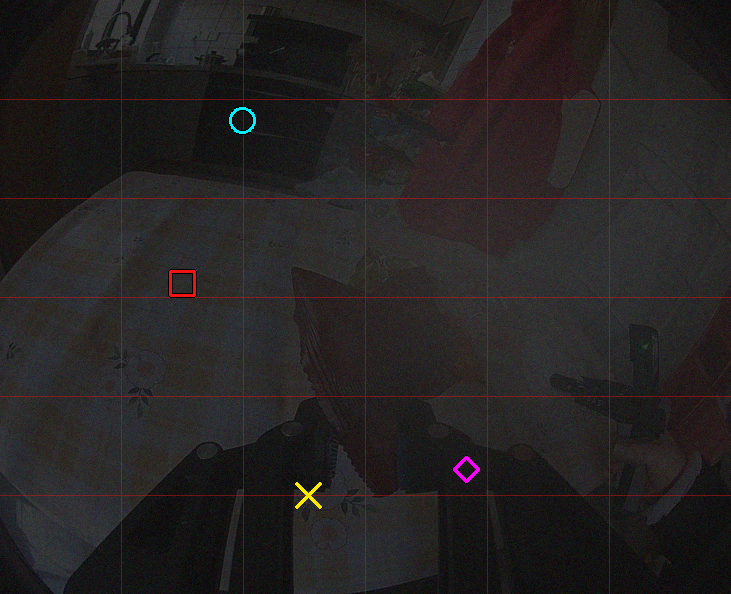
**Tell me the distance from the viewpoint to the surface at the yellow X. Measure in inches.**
6.4 inches

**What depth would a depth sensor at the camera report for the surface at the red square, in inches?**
10.2 inches

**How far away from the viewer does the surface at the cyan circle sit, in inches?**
55.1 inches

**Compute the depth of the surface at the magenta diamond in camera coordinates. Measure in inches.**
2.4 inches

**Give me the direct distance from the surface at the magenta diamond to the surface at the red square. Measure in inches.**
12.0 inches

